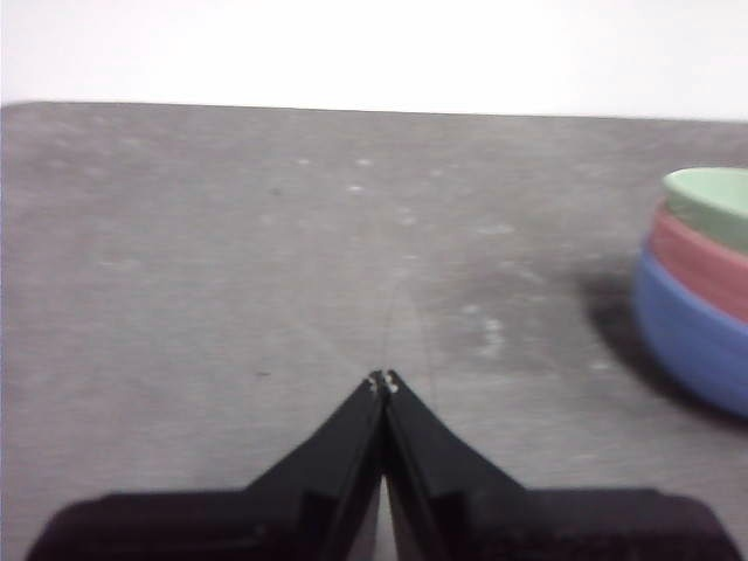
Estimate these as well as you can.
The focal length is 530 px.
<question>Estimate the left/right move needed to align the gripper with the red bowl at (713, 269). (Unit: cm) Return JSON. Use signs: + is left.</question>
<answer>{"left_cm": -15.4}</answer>
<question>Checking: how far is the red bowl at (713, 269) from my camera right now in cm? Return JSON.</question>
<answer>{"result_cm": 25.1}</answer>
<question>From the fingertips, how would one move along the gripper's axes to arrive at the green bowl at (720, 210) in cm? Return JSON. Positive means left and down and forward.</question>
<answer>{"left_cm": -15.5, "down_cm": -1.5, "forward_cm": 13.7}</answer>
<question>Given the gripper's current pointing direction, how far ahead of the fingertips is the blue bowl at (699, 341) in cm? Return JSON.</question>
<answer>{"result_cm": 13.4}</answer>
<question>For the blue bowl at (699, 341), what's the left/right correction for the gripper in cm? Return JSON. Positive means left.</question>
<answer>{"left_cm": -15.7}</answer>
